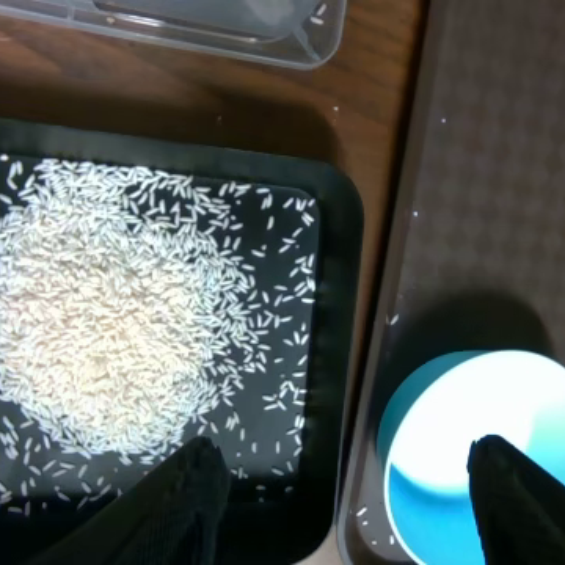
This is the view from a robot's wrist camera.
Query: What is the remaining forward travel for the fingers to reach the pale blue bowl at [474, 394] (cm)?
Result: ~16.0 centimetres.
Query: Would you need to slide right to line up with the pale blue bowl?
Result: Yes.
